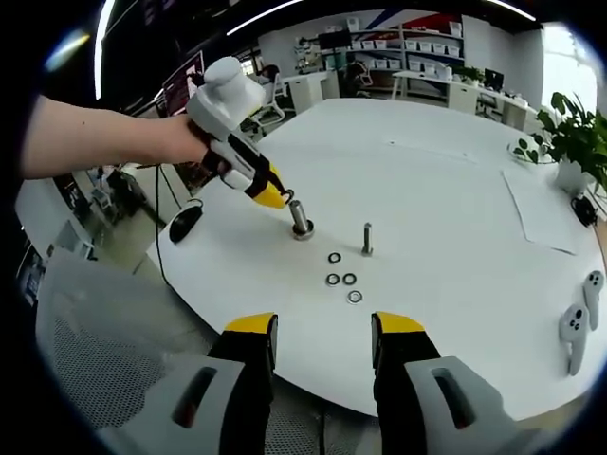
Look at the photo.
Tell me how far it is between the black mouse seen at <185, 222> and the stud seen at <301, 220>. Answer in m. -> 0.316 m.
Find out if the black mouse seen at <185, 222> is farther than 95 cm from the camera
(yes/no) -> No.
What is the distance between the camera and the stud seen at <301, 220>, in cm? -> 30.7 cm.
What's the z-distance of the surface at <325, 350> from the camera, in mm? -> 207 mm.
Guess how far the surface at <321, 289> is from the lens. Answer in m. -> 0.265 m.
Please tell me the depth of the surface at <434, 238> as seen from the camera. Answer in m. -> 0.281 m.
